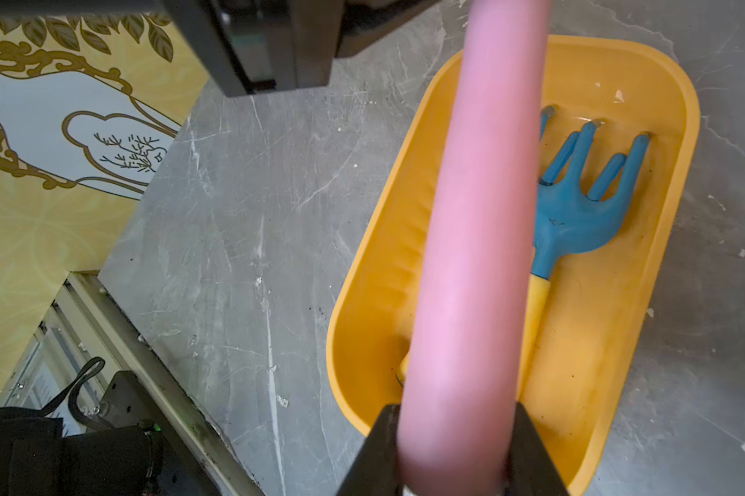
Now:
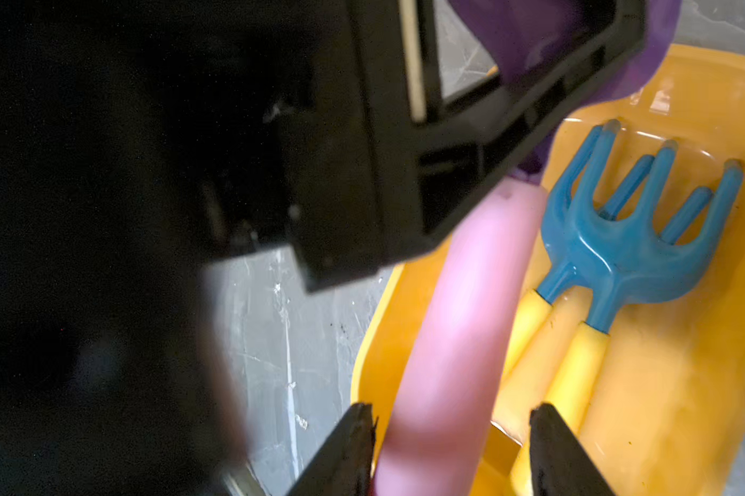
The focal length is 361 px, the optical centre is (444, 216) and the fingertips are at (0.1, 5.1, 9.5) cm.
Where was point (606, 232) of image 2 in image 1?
[544, 195]
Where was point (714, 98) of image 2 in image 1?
[619, 80]
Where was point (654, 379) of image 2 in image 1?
[590, 318]
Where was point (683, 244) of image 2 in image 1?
[604, 200]
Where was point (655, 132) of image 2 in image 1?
[583, 115]
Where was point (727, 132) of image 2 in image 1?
[638, 111]
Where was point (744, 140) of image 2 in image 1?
[651, 116]
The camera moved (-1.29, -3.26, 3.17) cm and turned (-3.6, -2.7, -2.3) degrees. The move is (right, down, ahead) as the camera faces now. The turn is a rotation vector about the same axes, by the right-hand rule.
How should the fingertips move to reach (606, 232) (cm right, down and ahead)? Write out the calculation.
Match in image 1: (544, 195)
Lens distortion: small
Corrected for the turn = (544, 195) rotated by (3.6, 2.7, 2.3) degrees = (564, 176)
Shift in y = 176 - 232 = -56 px
Pixels from centre = 176 - 216 = -40 px
Depth = (focal length * move down - pixels from centre * move ahead) / shift = (361 * (-3.26) - (-40) * 3.17) / (-56) = (-1176.86 - (-126.8)) / (-56) = -1050.06 / (-56) = 18.8 cm
Right of the camera = (x - centre x) * depth / focal length = (606 - 444) * 18.8 / 361 = 8.4 cm
Down from the camera = (y - centre y) * depth / focal length = (232 - 216) * 18.8 / 361 = 0.8 cm
Offset = (right, down, depth) - fingertips = (8.4, 0.8, 18.8) - (0.1, 5.1, 9.5) = (8.3, -4.3, 9.3) cm
Is that point where the fingertips would close? no
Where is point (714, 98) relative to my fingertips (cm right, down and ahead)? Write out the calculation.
Match in image 1: (619, 80)
Lens distortion: small
Corrected for the turn = (619, 80) rotated by (3.6, 2.7, 2.3) degrees = (652, 58)
Shift in x = 652 - 714 = -62 px
Pixels from centre = 652 - 444 = 208 px
Depth = (focal length * move right - pixels from centre * move ahead) / shift = (361 * (-1.29) - 208 * 3.17) / (-62) = (-465.69 - 659.36) / (-62) = -1125.05 / (-62) = 18.1 cm
Right of the camera ~ 13.5 cm
Down from the camera ~ -5.5 cm
Offset = (right, down, depth) - fingertips = (13.5, -5.5, 18.1) - (0.1, 5.1, 9.5) = (13.4, -10.6, 8.6) cm
Is that point where the fingertips would close? no
